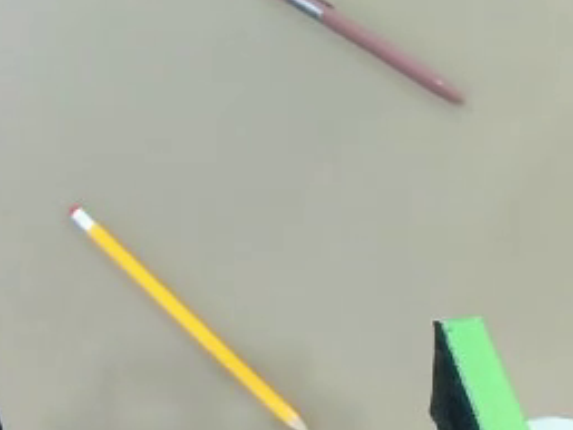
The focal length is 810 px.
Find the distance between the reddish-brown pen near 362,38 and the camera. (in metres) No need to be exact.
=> Its depth is about 0.47 m.
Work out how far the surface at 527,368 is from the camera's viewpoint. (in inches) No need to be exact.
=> Maybe 17 in.
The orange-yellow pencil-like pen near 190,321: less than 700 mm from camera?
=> Yep.
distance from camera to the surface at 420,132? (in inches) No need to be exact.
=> The depth is 18 in.
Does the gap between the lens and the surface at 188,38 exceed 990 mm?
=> Nope.
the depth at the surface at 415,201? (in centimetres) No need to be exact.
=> 46 cm.
